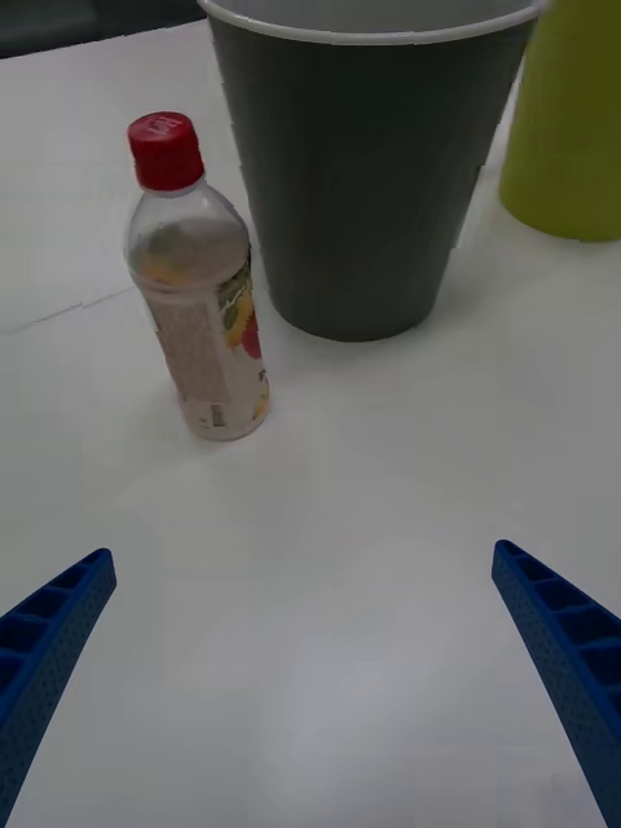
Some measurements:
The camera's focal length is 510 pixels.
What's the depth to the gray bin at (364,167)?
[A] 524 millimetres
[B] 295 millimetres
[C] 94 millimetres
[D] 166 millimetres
[B] 295 millimetres
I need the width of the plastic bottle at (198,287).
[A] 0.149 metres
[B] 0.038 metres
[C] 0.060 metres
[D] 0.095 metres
[C] 0.060 metres
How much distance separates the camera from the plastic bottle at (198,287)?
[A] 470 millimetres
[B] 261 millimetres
[B] 261 millimetres
